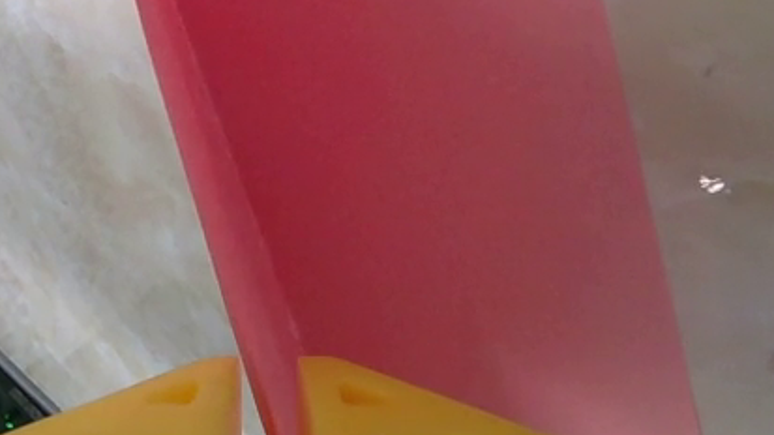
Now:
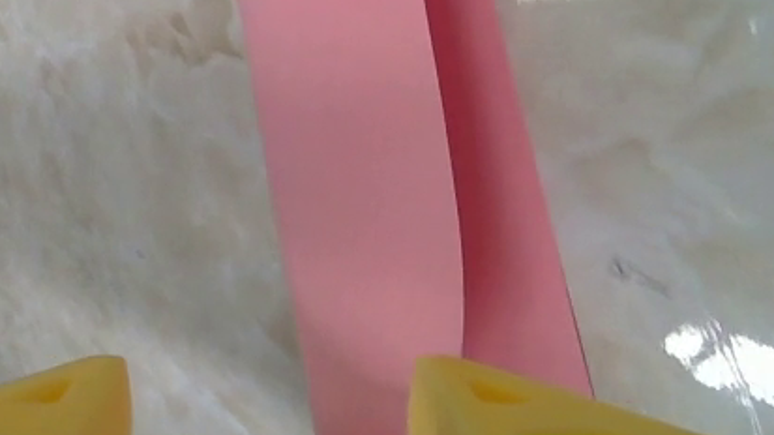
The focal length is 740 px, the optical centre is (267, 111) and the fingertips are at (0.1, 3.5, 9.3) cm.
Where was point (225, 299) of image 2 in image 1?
[170, 270]
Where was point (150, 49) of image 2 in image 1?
out of view
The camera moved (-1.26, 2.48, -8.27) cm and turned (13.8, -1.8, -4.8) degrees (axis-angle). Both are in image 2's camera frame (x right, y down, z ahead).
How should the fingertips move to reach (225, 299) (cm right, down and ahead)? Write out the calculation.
Match in image 1: (170, 270)
Lens distortion: small
With the camera's turn undone = (170, 270) rotated by (-13.8, 1.8, 4.8) degrees = (165, 461)
Shift in y = 461 − 299 = 162 px
Pixels from centre = 461 − 111 = 350 px
Depth = (focal length × move down − pixels from centre × move ahead) / shift = (740 × 2.48 − 350 × (-8.27)) / 162 = (1835.2 − (-2894.5)) / 162 = 4729.7 / 162 = 29.2 cm
Right of the camera = (x − centre x) × depth / focal length = (225 − 267) × 29.2 / 740 = -1.7 cm
Down from the camera = (y − centre y) × depth / focal length = (299 − 111) × 29.2 / 740 = 7.4 cm
Offset = (right, down, depth) − fingertips = (-1.7, 7.4, 29.2) − (0.1, 3.5, 9.3) = (-1.8, 3.9, 19.9) cm
Between the fingers? no
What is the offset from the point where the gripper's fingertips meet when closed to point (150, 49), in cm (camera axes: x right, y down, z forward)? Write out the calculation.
Match in image 1: out of view, so can't triangulate
Estimated depth ≈ 29.8 cm
Right of the camera = (x − centre x) × depth / focal length = (150 − 267) × 29.8 / 740 = -4.7 cm
Down from the camera = (y − centre y) × depth / focal length = (49 − 111) × 29.8 / 740 = -2.5 cm
Offset = (right, down, depth) − fingertips = (-4.7, -2.5, 29.8) − (0.1, 3.5, 9.3) = (-4.8, -6.0, 20.5) cm
Between the fingers? no
